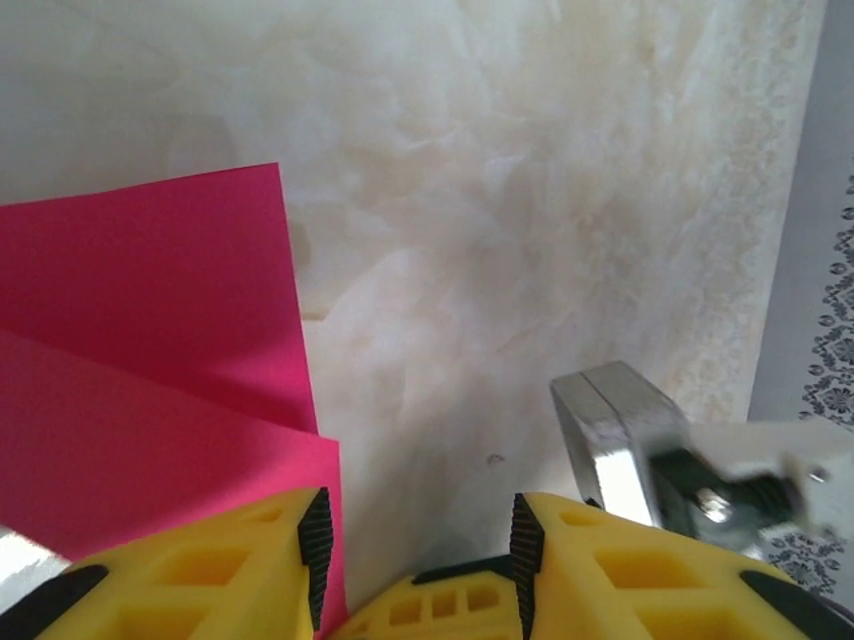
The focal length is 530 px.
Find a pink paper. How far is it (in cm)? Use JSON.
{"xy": [162, 280], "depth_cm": 10.0}
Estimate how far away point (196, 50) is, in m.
0.099
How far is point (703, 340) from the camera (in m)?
0.391
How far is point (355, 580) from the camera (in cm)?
16.0
